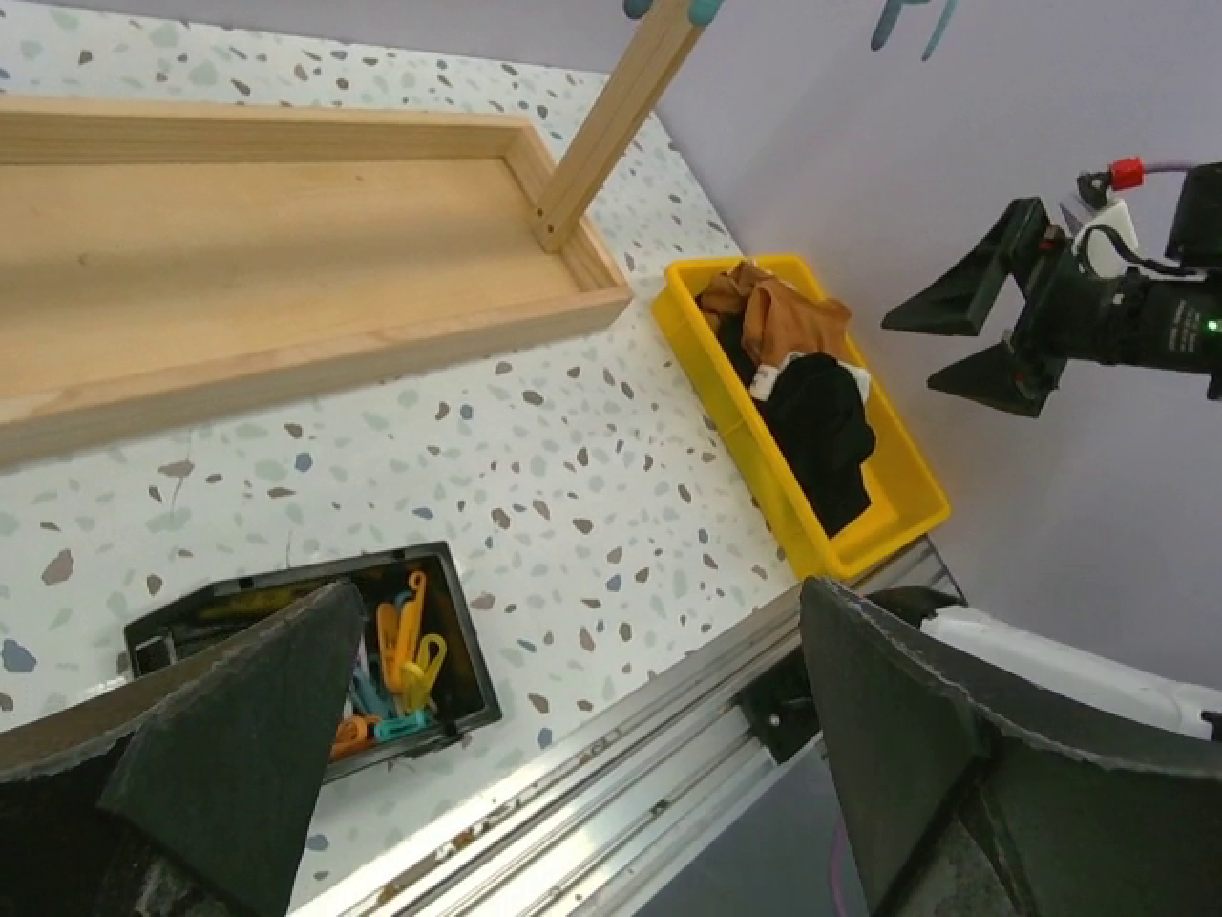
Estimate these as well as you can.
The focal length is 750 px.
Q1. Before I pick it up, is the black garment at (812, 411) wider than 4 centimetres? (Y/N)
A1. Y

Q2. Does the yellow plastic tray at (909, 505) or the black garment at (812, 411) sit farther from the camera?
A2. the yellow plastic tray

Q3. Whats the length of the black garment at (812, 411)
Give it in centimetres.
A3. 17.6 centimetres

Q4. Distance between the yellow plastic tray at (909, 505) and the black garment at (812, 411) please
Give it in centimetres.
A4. 23.1 centimetres

